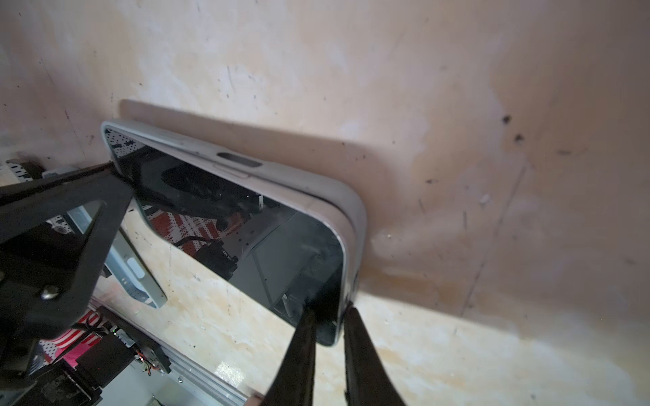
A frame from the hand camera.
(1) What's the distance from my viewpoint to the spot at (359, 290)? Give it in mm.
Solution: about 105 mm
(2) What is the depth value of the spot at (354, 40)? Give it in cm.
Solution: about 6.1 cm
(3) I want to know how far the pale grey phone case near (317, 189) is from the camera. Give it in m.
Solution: about 0.079 m
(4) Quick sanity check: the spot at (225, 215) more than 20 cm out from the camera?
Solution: no
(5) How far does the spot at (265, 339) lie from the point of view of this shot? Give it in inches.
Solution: about 6.9 in
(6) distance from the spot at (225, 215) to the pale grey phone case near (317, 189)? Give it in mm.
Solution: about 51 mm
